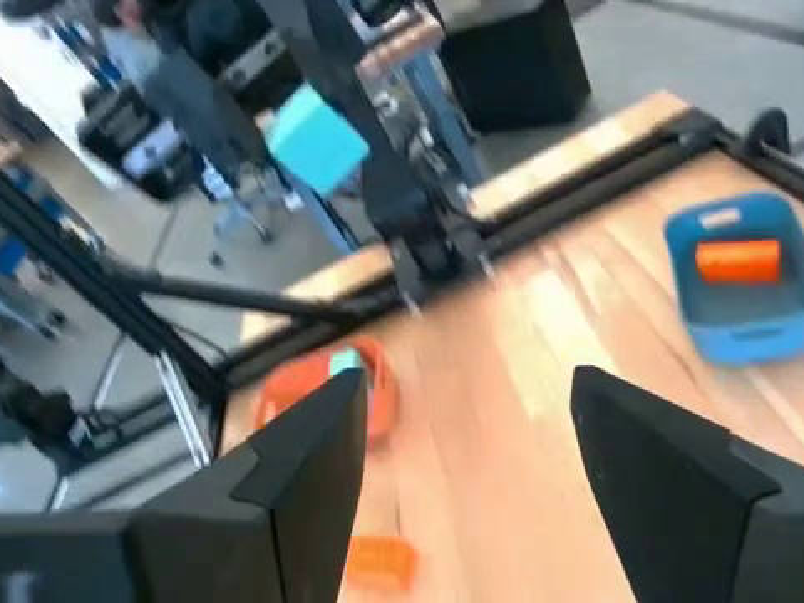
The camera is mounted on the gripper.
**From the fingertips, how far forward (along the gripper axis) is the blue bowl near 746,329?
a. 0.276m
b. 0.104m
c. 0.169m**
a.

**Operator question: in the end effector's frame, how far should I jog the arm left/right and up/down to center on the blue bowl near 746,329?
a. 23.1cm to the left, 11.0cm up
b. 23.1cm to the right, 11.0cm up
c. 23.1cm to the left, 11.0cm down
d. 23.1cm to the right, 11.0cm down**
d.

